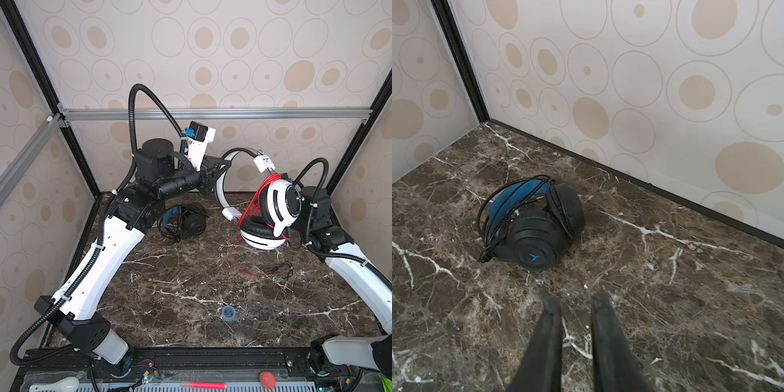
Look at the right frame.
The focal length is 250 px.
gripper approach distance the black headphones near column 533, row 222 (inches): 10.3
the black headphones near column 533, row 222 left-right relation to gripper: left
